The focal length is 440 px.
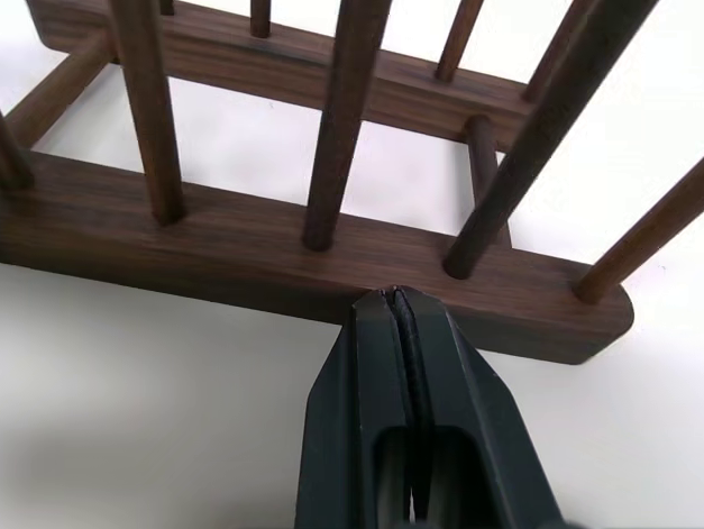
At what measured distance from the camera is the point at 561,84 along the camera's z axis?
0.079m

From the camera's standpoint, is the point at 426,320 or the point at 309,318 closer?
the point at 426,320

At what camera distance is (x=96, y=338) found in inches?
4.12

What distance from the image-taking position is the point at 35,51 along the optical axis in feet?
0.552

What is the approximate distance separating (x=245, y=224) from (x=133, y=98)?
0.036 metres

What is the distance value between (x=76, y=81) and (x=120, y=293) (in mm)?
75

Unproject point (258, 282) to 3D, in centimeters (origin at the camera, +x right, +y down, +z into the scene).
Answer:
(-2.3, 0.5, 11.1)

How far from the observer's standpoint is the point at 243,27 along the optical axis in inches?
6.86

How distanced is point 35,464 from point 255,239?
0.215 feet

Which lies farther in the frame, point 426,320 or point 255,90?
point 255,90

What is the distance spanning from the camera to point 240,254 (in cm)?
10.8

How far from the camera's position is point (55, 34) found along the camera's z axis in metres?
0.167

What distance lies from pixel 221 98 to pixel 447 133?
91 millimetres

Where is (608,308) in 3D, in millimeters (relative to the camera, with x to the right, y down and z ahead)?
(69, 12, 119)

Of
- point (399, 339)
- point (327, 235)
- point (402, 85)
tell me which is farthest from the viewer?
point (402, 85)

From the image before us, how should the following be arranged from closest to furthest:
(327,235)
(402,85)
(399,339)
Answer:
(399,339)
(327,235)
(402,85)

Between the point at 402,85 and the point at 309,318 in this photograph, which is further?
the point at 402,85

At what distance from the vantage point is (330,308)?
0.115 meters

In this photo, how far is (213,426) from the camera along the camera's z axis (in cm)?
9.6

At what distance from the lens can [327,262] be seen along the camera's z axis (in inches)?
4.22

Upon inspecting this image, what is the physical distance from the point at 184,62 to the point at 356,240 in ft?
0.376

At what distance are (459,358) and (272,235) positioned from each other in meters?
0.059

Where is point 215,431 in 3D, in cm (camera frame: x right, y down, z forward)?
(-3.0, 3.6, 9.5)
